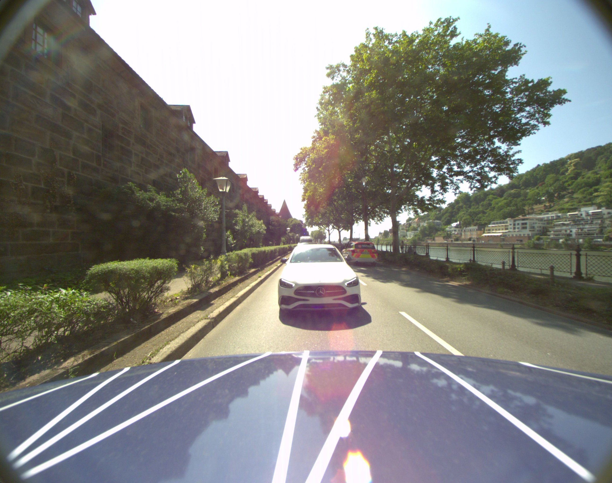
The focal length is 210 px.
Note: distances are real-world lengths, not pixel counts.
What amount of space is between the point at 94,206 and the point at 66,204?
0.96 m

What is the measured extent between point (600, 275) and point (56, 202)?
18.1 metres

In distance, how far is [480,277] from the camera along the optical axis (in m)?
7.38

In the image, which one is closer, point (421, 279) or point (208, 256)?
point (421, 279)

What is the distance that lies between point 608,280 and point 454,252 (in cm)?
772

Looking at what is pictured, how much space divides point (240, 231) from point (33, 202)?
530 inches

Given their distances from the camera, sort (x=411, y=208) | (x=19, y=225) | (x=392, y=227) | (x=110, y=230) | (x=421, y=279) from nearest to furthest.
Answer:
(x=19, y=225)
(x=110, y=230)
(x=421, y=279)
(x=392, y=227)
(x=411, y=208)

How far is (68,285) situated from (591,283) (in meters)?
16.7

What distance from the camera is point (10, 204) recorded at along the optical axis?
563cm

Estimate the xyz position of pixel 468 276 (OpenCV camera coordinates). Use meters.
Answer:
(6.01, 1.23, 8.02)

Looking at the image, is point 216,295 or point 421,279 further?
point 421,279

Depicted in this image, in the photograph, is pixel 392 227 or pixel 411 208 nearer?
pixel 392 227

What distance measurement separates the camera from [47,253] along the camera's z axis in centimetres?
645

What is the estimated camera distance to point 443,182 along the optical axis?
22.2 m

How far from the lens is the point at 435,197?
2575 centimetres

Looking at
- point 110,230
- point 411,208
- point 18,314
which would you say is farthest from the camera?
point 411,208

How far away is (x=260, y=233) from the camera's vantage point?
26.4 meters

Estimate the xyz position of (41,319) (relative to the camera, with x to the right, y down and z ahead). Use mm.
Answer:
(-2794, 793, 2259)

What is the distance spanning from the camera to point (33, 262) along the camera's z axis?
6104 millimetres

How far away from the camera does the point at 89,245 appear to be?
24.8 ft

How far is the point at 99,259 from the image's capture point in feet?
26.5

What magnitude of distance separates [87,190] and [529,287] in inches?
560

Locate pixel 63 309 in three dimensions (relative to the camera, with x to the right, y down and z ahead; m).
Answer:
(-2.78, 0.75, 2.46)
